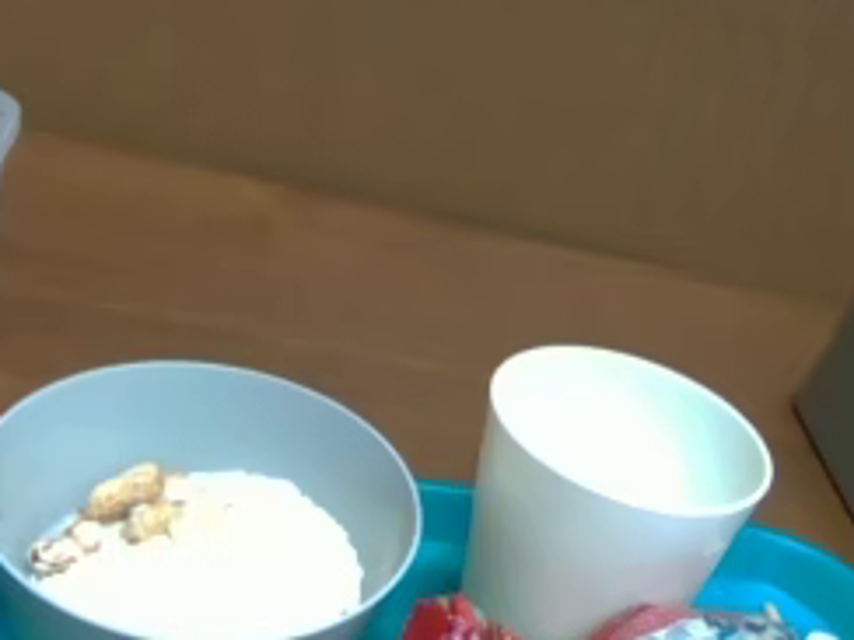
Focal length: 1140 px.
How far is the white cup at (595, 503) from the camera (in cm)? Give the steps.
True size ≈ 6.5 cm
Edge pixels: (479, 486), (738, 525)
Size in the image = √((738 - 479)² + (525 - 486)²) = 262 px
Depth = focal length · true size / size in the image = 1140 · 6.5 / 262 = 28.3 cm
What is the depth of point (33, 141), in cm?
59.0
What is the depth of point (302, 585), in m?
0.324
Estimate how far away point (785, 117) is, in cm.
57.6
